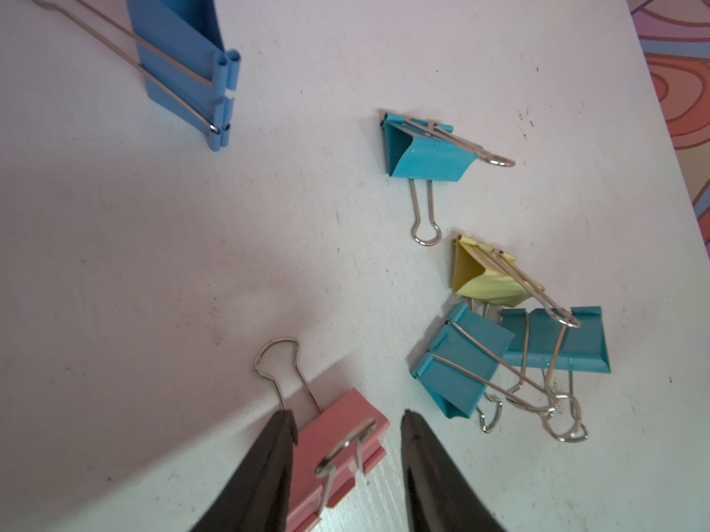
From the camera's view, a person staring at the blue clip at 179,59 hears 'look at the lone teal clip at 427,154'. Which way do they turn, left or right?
right
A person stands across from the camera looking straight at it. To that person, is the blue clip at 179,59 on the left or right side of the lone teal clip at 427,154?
right
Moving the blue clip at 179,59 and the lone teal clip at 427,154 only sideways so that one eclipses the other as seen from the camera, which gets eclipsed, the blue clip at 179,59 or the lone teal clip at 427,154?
the lone teal clip
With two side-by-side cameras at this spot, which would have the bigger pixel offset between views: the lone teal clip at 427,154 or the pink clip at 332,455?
the pink clip
